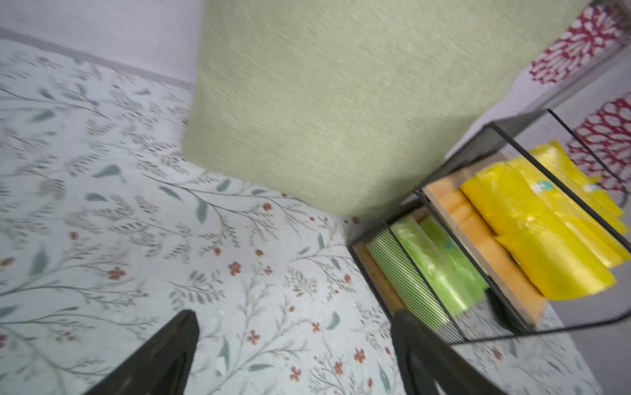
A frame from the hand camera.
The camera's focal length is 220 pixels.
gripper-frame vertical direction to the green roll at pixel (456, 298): down
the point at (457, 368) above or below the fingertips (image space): below
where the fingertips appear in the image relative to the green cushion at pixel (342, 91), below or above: below
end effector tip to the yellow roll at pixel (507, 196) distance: 25.9 cm
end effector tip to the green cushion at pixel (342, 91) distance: 19.4 cm
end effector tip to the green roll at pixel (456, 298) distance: 32.8 cm
